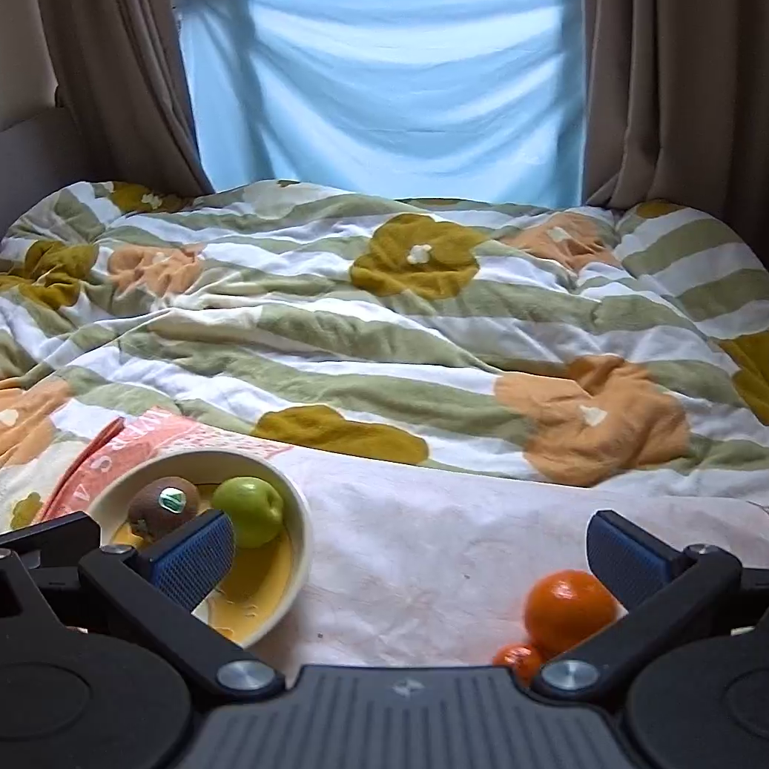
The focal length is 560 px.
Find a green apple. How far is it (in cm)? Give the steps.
Location: (251, 502)
Edges: (232, 478), (271, 540)
Apparent size = sqrt((271 - 232)^2 + (540 - 478)^2) = 73 px
True size ≈ 5.3 cm
Distance = focal length * true size / apparent size = 560 * 5.3 / 73 = 40.7 cm
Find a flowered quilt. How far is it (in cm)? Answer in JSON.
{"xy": [629, 351], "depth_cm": 81.6}
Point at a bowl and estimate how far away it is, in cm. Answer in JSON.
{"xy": [202, 468], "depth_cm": 43.7}
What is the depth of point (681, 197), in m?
1.076
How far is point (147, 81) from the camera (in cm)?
126.2
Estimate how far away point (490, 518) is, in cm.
41.6
